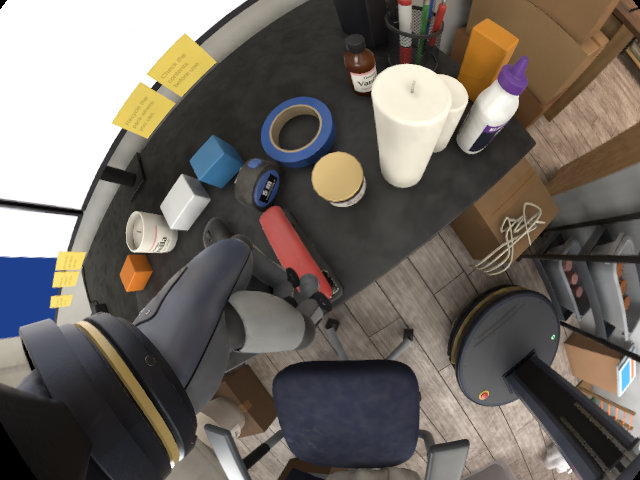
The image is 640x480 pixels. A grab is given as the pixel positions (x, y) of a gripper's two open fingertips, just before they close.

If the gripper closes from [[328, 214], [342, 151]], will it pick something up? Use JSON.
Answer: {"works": true}

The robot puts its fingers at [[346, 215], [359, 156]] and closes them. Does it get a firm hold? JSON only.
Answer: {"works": false, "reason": "blocked"}

